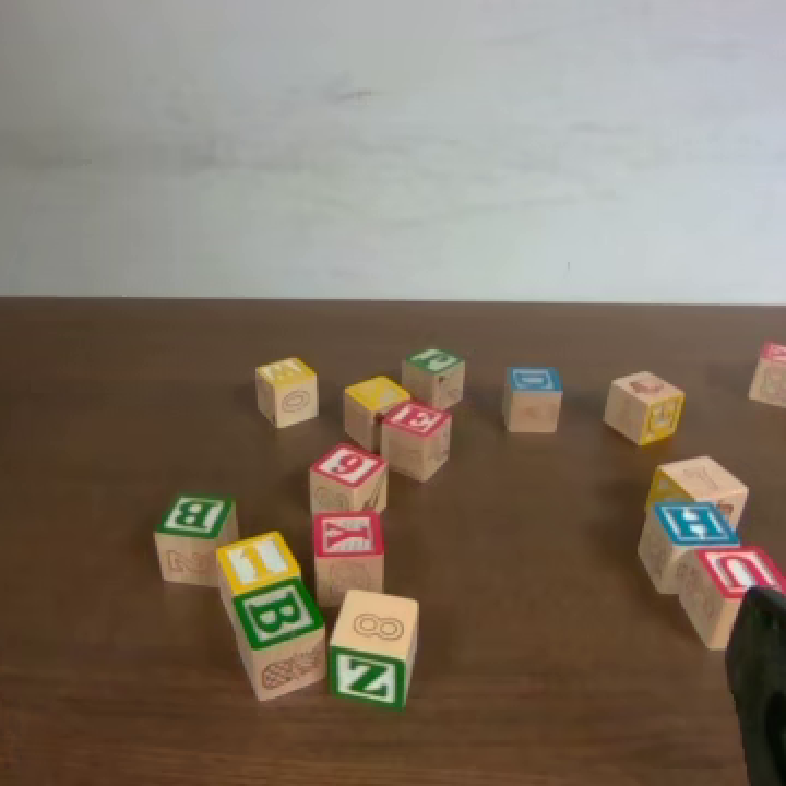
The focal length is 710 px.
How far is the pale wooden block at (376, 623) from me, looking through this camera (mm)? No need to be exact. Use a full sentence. The pale wooden block at (376, 623) is at a depth of 274 millimeters.
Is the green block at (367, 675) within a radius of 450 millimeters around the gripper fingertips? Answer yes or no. Yes
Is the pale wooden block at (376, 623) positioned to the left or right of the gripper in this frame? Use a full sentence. Relative to my fingers, the pale wooden block at (376, 623) is on my right.
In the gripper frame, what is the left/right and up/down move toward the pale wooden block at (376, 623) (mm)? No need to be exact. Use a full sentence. The sideways and vertical offset from the gripper's axis to the pale wooden block at (376, 623) is 16 millimeters to the right and 127 millimeters down.
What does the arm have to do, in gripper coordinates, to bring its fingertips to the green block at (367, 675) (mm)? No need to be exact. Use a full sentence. In the end effector's own frame, reaching the green block at (367, 675) takes a move of 12 millimeters to the right, 141 millimeters down and 123 millimeters forward.
